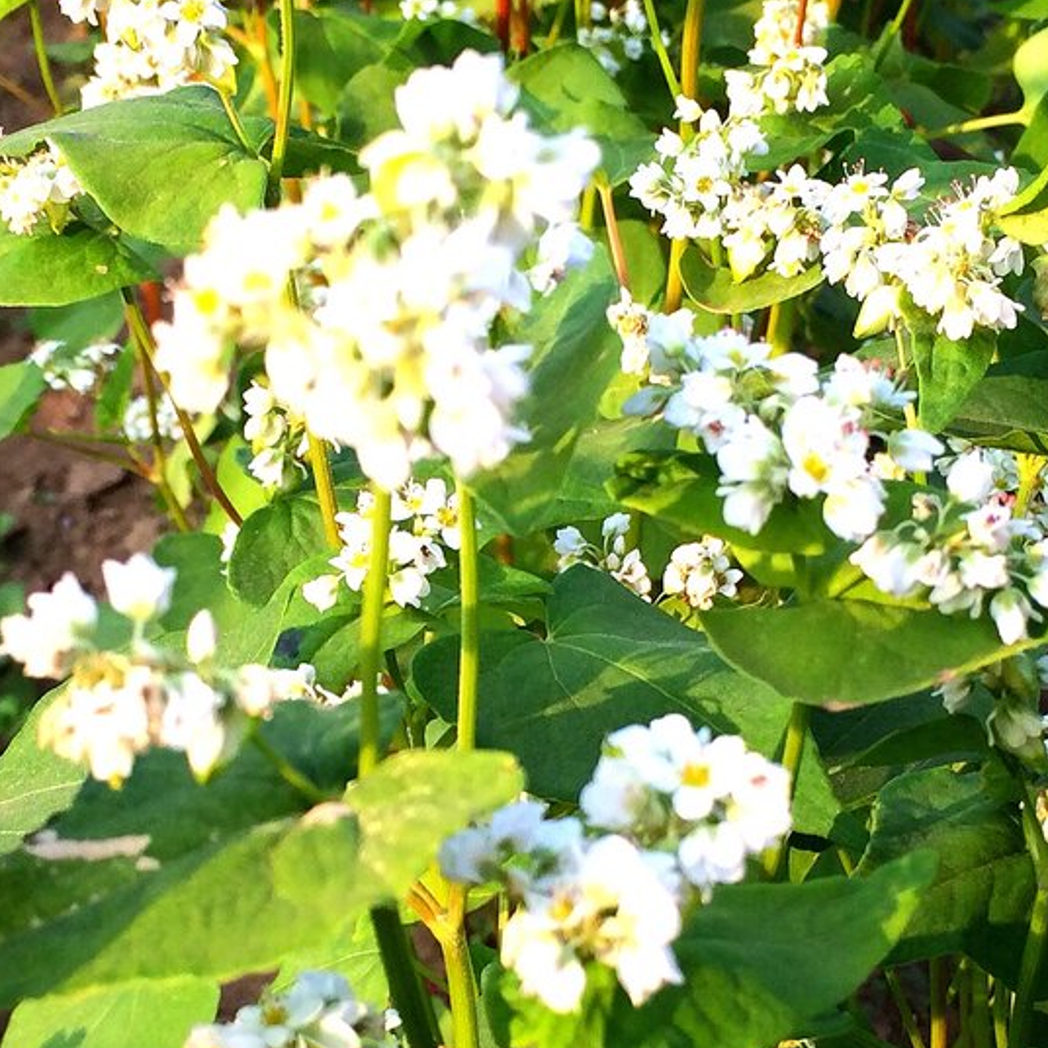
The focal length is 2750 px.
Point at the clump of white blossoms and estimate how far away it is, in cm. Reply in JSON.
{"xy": [397, 280], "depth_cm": 22.1}
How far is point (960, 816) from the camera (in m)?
0.31
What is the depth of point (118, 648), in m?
0.23
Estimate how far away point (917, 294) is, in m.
0.31
